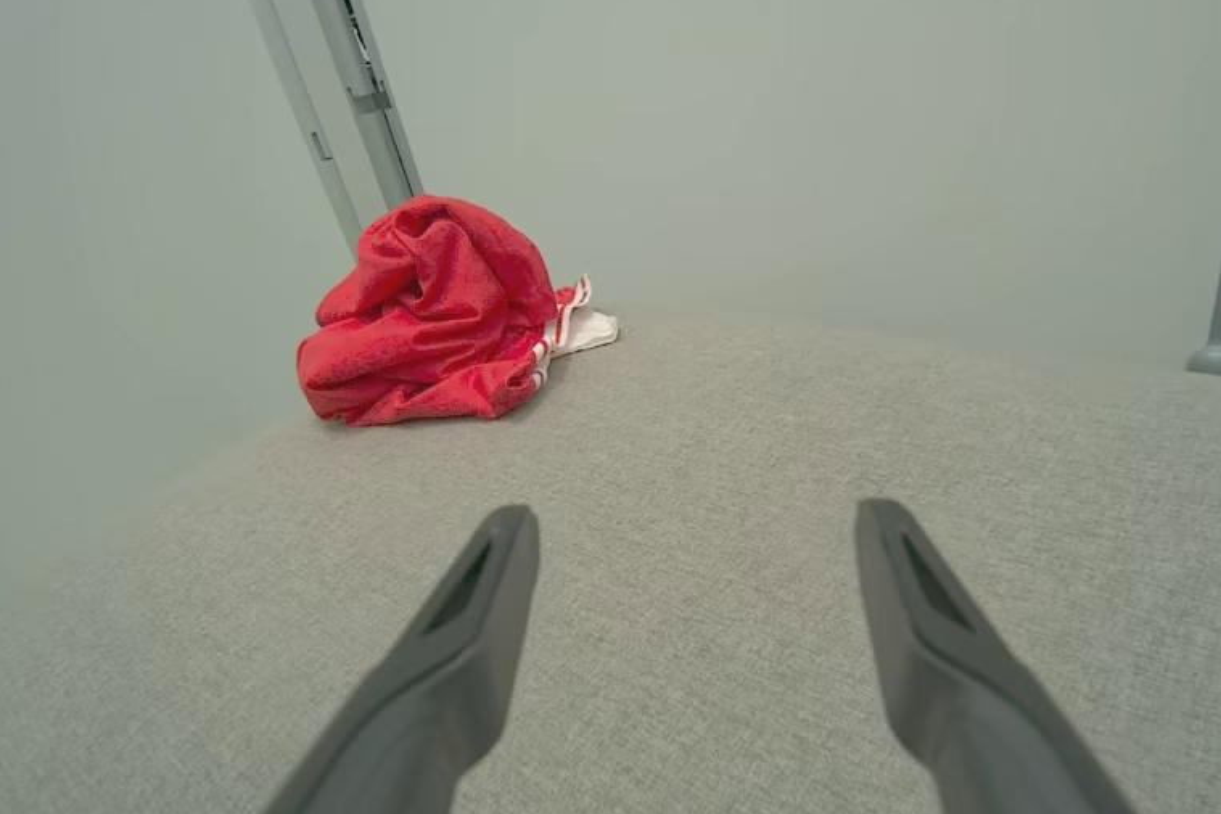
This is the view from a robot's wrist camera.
Q: What does the garment at <449, 316> measure across? I need it in centimetres.
A: Around 16.2 cm across.
Q: distance from camera to the garment at <449, 316>? I need it in centimetres.
A: The camera is 46.9 cm from the garment at <449, 316>.
